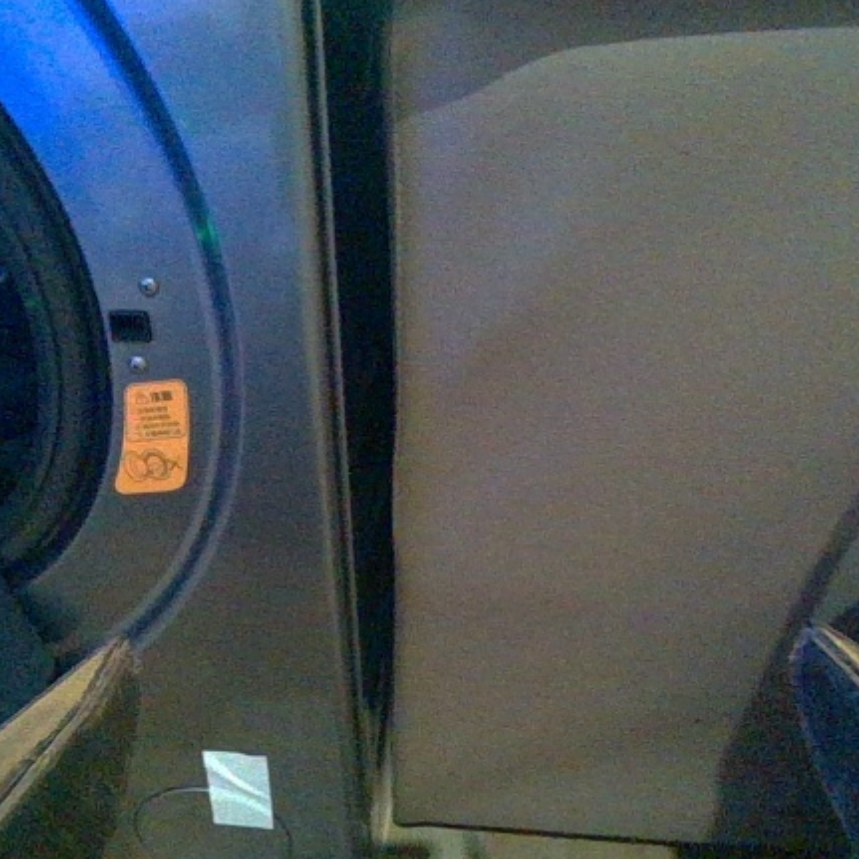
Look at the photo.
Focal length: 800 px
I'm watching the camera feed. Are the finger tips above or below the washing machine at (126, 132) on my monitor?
below
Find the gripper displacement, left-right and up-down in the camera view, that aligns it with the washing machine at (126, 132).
left by 106 mm / up by 31 mm
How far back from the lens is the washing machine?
300 mm
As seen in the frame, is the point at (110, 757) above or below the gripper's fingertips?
below
